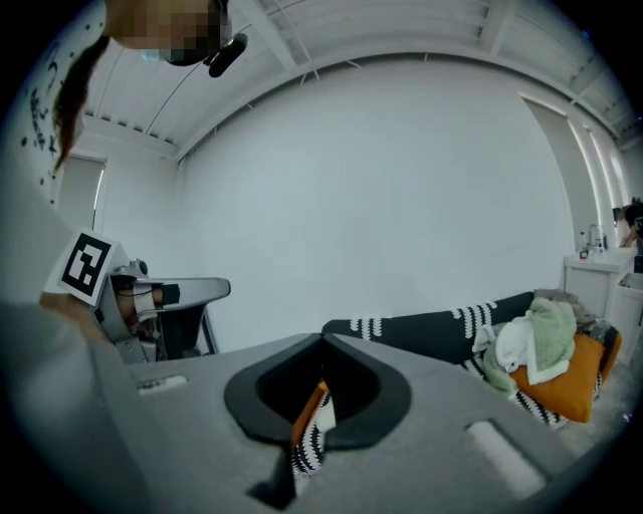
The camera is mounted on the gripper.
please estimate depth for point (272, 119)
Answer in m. 1.032 m.
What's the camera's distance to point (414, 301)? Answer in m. 0.764 m.
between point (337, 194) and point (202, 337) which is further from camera Point (202, 337).
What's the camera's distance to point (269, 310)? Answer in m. 1.058 m.
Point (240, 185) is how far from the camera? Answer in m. 1.129 m.
